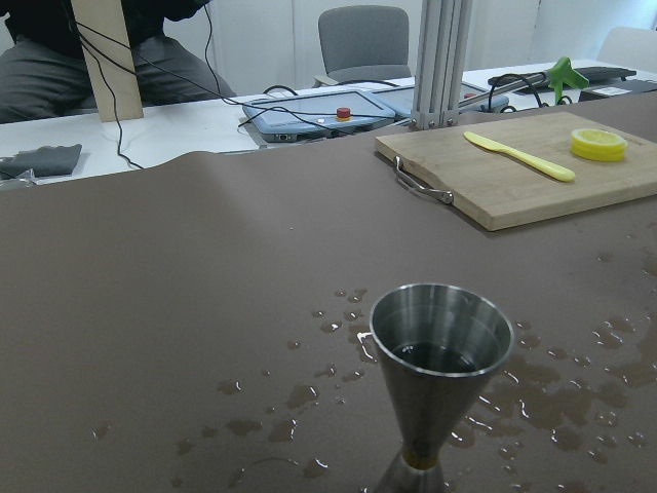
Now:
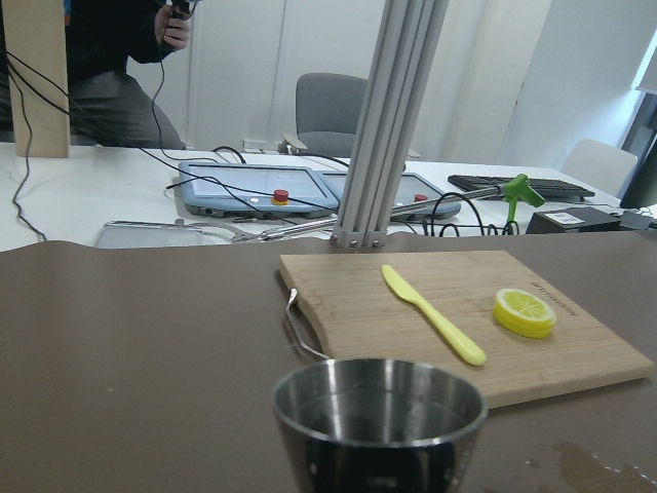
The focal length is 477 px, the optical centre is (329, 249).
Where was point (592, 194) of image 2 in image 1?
[634, 73]
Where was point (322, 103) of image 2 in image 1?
[347, 38]
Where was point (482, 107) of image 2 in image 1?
[505, 14]
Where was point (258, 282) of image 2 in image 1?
[363, 160]
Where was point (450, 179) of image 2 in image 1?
[490, 81]
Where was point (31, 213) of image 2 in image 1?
[138, 159]
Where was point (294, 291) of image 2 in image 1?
[397, 157]
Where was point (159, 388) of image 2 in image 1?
[324, 225]
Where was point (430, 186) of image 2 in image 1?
[474, 87]
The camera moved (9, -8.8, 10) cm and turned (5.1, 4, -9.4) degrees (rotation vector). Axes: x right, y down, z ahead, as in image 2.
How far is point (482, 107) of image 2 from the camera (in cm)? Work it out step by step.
Same point in image 1: (505, 14)
Lens distortion: small
With the camera's turn undone = (505, 14) rotated by (-5.1, -4, 9.4) degrees = (493, 96)
Disparity in x = 493 - 482 = 11 px
Pixels from centre = 493 - 329 = 164 px
Depth = (focal length · move right - pixels from centre · move ahead) / disparity = (477 · 9 - 164 · 10) / 11 = (4293 - 1640) / 11 = 2653 / 11 = 241.2 cm
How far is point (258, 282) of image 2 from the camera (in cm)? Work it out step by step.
Same point in image 1: (363, 160)
Lens distortion: small
With the camera's turn undone = (363, 160) rotated by (-5.1, -4, 9.4) degrees = (340, 207)
Disparity in x = 340 - 258 = 82 px
Pixels from centre = 340 - 329 = 11 px
Depth = (focal length · move right - pixels from centre · move ahead) / disparity = (477 · 9 - 11 · 10) / 82 = (4293 - 110) / 82 = 4183 / 82 = 51.0 cm
